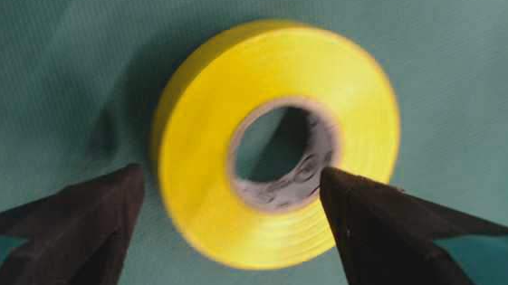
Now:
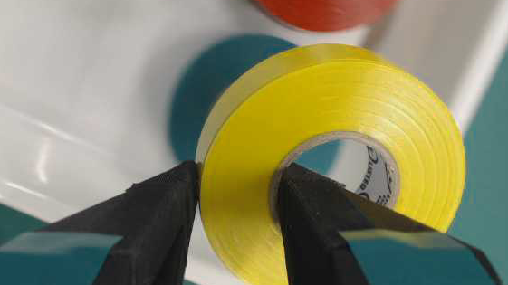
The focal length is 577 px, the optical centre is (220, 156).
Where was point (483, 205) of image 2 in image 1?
out of view
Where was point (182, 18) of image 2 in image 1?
out of view
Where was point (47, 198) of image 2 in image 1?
out of view
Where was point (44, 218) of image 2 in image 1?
out of view
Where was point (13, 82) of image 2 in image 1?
out of view
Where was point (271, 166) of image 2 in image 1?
moved
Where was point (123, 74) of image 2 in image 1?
out of view
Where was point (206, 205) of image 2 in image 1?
moved
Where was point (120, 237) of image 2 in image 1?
on the gripper
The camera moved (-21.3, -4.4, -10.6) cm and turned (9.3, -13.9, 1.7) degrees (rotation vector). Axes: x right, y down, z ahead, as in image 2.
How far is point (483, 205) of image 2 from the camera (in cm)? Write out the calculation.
Same point in image 1: out of view, so can't triangulate
Depth ≈ 26.7 cm
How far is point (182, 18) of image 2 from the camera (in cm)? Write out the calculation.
Same point in image 1: out of view, so can't triangulate
Depth ≈ 24.0 cm
